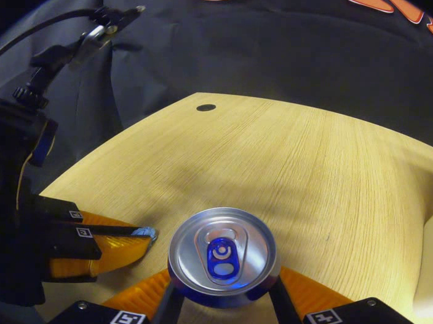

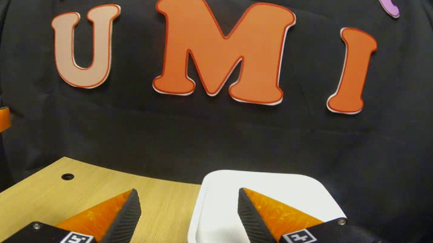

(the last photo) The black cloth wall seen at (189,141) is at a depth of fifty-seven centimetres.
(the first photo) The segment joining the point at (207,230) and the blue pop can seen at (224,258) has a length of two centimetres.
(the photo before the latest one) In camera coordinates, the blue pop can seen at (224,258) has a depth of ten centimetres.
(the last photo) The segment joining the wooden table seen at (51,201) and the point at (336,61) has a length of ninety-nine centimetres.
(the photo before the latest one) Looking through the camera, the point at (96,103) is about fifty centimetres away.
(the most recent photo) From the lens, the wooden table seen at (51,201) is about forty centimetres away.
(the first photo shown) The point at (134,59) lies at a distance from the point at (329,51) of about fifty centimetres.
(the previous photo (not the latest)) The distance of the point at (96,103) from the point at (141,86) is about fifteen centimetres.
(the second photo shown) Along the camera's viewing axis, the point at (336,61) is forty-five centimetres out.
